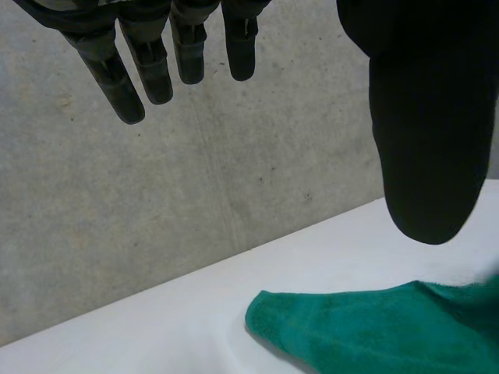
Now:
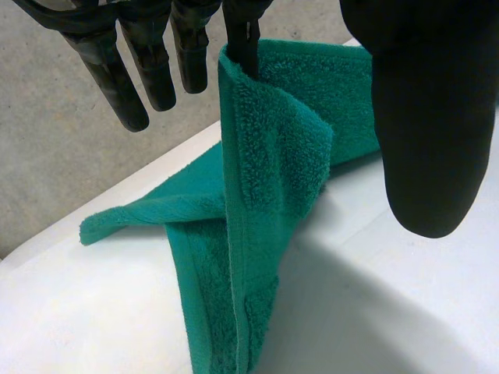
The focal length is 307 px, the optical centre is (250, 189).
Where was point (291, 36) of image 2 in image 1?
[304, 197]
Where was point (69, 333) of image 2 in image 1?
out of view
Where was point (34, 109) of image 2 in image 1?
[52, 222]
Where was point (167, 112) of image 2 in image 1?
[174, 245]
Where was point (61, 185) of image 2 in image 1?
[47, 298]
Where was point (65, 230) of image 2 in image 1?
[32, 358]
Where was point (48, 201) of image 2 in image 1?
[28, 312]
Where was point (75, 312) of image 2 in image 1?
out of view
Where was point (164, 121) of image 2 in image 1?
[170, 252]
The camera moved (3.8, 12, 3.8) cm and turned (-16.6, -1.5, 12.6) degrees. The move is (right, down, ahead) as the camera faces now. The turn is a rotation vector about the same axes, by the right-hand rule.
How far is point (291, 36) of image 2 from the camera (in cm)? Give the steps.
Match in image 1: (304, 197)
Lens distortion: small
Corrected for the turn = (304, 197) rotated by (16.6, 1.5, -12.6) degrees = (305, 93)
Shift in y = 93 - 36 = 57 px
Pixels from centre = 93 - 189 = -96 px
Depth = (focal length * move down - pixels from centre * move ahead) / shift = (307 * 12 - (-96) * 3.8) / 57 = (3684 - (-364.8)) / 57 = 4048.8 / 57 = 71.0 cm
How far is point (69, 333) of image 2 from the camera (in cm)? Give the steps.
Match in image 1: out of view, so can't triangulate
Depth ~ 25.5 cm
